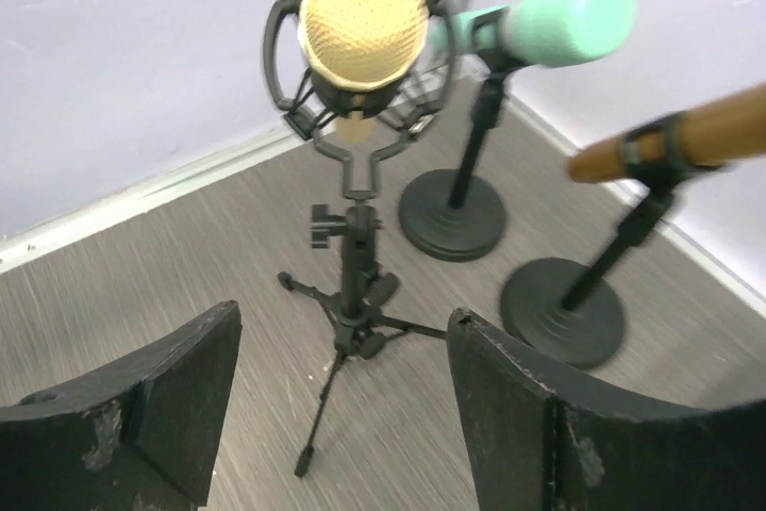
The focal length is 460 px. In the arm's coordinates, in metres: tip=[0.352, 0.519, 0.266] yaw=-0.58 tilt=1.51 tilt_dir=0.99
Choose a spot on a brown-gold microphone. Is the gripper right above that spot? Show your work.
Brown-gold microphone: pixel (749, 125)
Going straight down, the gripper lands at: (333, 476)
Error right in the picture ≈ 0.185 m
Error up in the picture ≈ 0.099 m
Picture right, in the arm's axes = (cos(yaw), sin(yaw)) = (cos(-0.58), sin(-0.58)) = (0.836, -0.548)
Picture up, in the arm's axes = (-sin(yaw), cos(yaw)) = (0.548, 0.836)
Move = error right * picture right + error up * picture up = 0.185 * (0.836, -0.548) + 0.099 * (0.548, 0.836) = (0.209, -0.019) m
Target = tip + move = (0.352, 0.519) + (0.209, -0.019) = (0.561, 0.500) m
Distance to move = sqrt(0.209^2 + (-0.019)^2) = 0.210 m
Lined up (within 0.02 m)? 0.210 >= 0.02, so no
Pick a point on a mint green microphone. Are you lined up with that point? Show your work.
Mint green microphone: pixel (549, 32)
Going straight down, the gripper lands at: (333, 476)
Error right in the picture ≈ 0.108 m
Error up in the picture ≈ 0.167 m
Picture right, in the arm's axes = (cos(yaw), sin(yaw)) = (cos(-0.58), sin(-0.58)) = (0.836, -0.548)
Picture up, in the arm's axes = (-sin(yaw), cos(yaw)) = (0.548, 0.836)
Move = error right * picture right + error up * picture up = 0.108 * (0.836, -0.548) + 0.167 * (0.548, 0.836) = (0.182, 0.080) m
Target = tip + move = (0.352, 0.519) + (0.182, 0.080) = (0.534, 0.599) m
Distance to move = sqrt(0.182^2 + 0.080^2) = 0.199 m
Lined up (within 0.02 m)? 0.199 >= 0.02, so no
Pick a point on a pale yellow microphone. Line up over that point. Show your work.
Pale yellow microphone: pixel (361, 36)
Going straight down, the gripper lands at: (333, 476)
Error right in the picture ≈ 0.004 m
Error up in the picture ≈ 0.087 m
Picture right, in the arm's axes = (cos(yaw), sin(yaw)) = (cos(-0.58), sin(-0.58)) = (0.836, -0.548)
Picture up, in the arm's axes = (-sin(yaw), cos(yaw)) = (0.548, 0.836)
Move = error right * picture right + error up * picture up = 0.004 * (0.836, -0.548) + 0.087 * (0.548, 0.836) = (0.051, 0.071) m
Target = tip + move = (0.352, 0.519) + (0.051, 0.071) = (0.403, 0.590) m
Distance to move = sqrt(0.051^2 + 0.071^2) = 0.087 m
Lined up before moving (within 0.02 m)? 0.087 >= 0.02, so no
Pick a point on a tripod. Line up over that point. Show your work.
Tripod: pixel (351, 308)
Going straight down, the gripper lands at: (333, 476)
Error right in the picture ≈ 0.008 m
Error up in the picture ≈ 0.078 m
Picture right, in the arm's axes = (cos(yaw), sin(yaw)) = (cos(-0.58), sin(-0.58)) = (0.836, -0.548)
Picture up, in the arm's axes = (-sin(yaw), cos(yaw)) = (0.548, 0.836)
Move = error right * picture right + error up * picture up = 0.008 * (0.836, -0.548) + 0.078 * (0.548, 0.836) = (0.049, 0.061) m
Target = tip + move = (0.352, 0.519) + (0.049, 0.061) = (0.401, 0.580) m
Distance to move = sqrt(0.049^2 + 0.061^2) = 0.078 m
Lined up before moving (within 0.02 m)? 0.078 >= 0.02, so no
